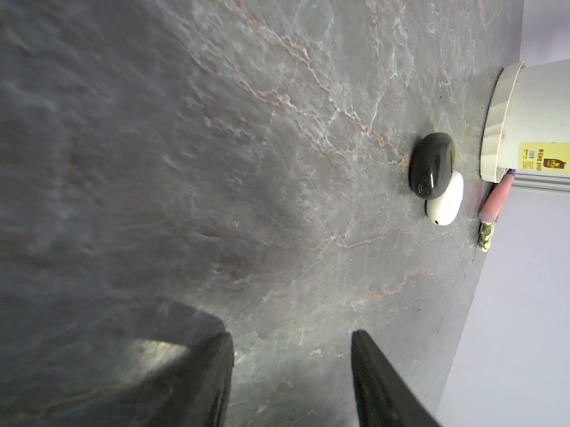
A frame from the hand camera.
Q: Was the camera aimed too far left to have the white case at pixel [445, 203] centred? Answer in JSON.
A: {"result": "yes"}
Q: Cutting the print down the middle and keeping only the left piece, would you still have most of the black case at pixel [430, 164]? Answer in JSON.
A: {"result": "no"}
